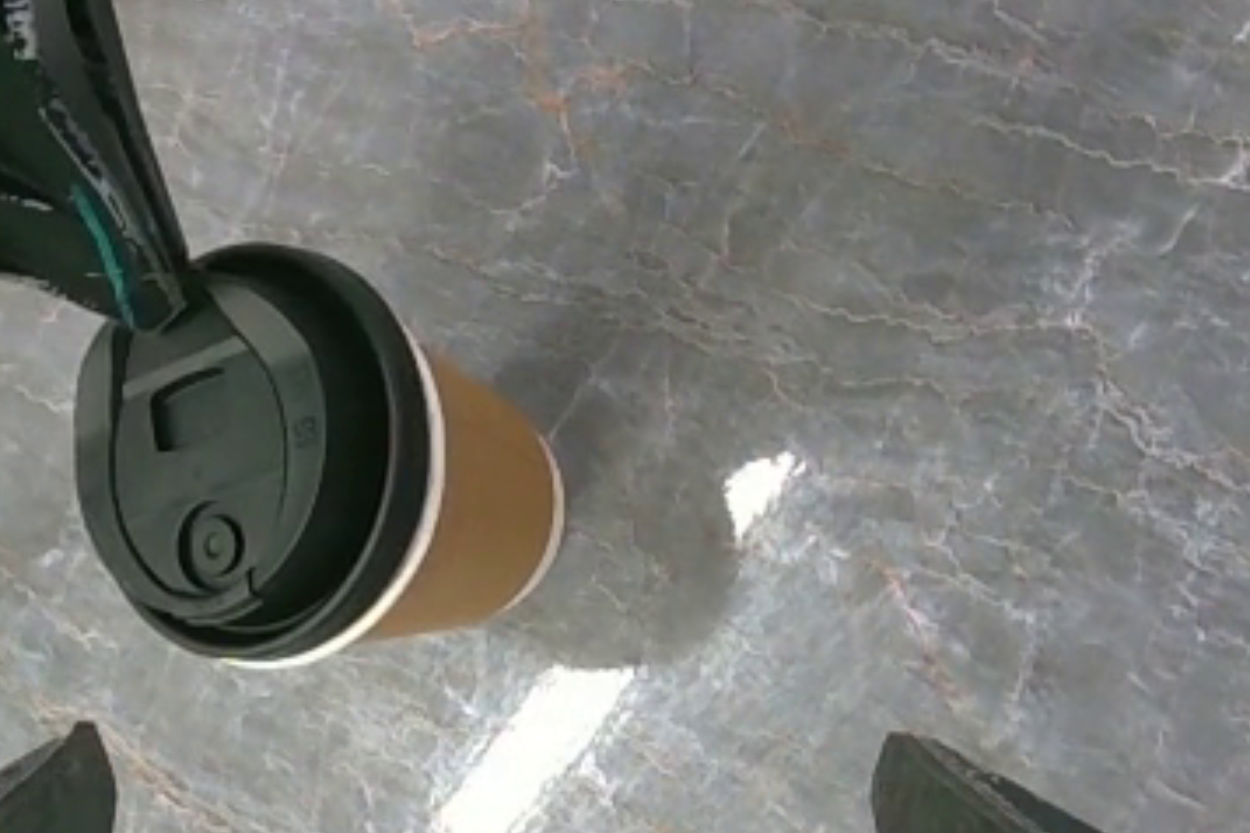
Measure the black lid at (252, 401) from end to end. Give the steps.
Real size ≈ 8.5 cm
Endpoints: (252, 246), (252, 656)
Size in the image = 656 − 246 = 410 px
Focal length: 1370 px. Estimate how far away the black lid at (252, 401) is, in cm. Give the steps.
Depth = focal length × real size ÷ size in the image = 1370 × 8.5 ÷ 410 = 28.4 cm
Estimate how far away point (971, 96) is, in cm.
33.0
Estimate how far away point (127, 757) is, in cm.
43.5
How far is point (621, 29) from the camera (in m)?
0.373
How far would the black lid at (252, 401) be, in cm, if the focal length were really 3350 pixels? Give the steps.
Depth = focal length × real size ÷ size in the image = 3350 × 8.5 ÷ 410 = 69.5 cm
